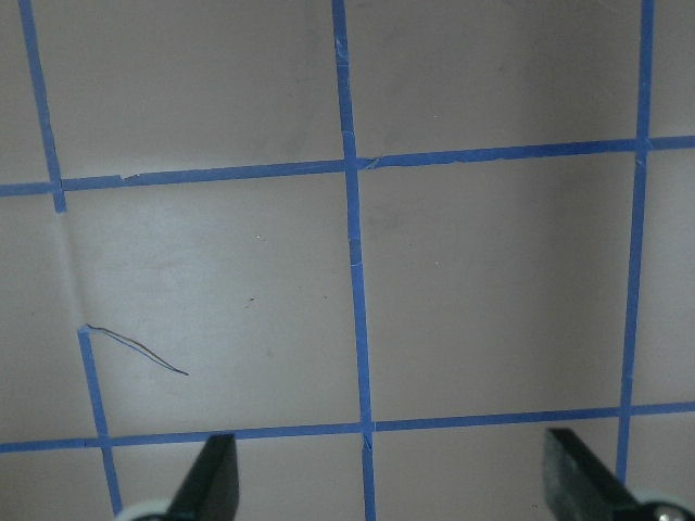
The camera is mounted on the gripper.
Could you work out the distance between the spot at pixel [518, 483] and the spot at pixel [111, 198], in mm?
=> About 452 mm apart.
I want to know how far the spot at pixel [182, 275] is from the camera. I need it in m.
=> Maybe 0.438 m.
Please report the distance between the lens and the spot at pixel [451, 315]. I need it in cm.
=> About 44.5 cm.
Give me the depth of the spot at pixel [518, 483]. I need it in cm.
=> Depth: 48.2 cm.
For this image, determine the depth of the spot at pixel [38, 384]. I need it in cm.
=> Estimated at 46.1 cm.
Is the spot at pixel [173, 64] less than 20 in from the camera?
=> yes
